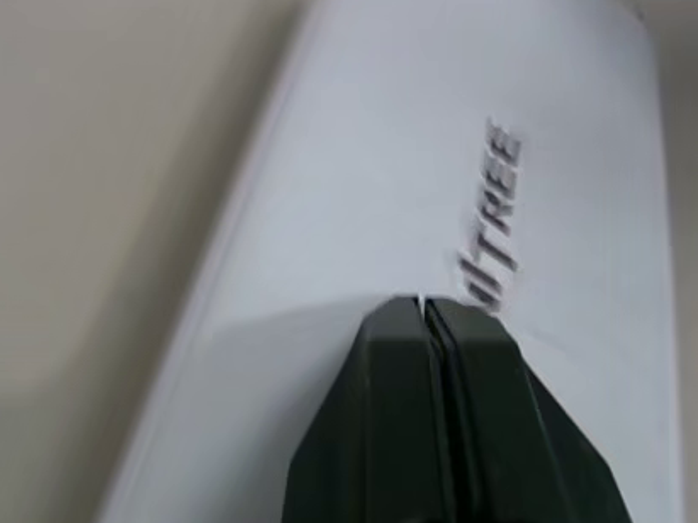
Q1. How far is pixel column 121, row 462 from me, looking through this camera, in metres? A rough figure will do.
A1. 0.09

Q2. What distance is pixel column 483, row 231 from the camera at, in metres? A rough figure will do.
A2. 0.11

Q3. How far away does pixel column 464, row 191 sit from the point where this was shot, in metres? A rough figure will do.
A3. 0.11

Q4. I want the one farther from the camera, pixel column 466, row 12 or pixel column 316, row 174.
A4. pixel column 466, row 12

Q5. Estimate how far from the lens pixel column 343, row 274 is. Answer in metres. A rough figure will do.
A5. 0.10

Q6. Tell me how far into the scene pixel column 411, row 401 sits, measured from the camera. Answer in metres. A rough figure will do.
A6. 0.07

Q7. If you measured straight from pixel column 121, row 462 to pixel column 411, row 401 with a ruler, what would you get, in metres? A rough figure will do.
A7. 0.04

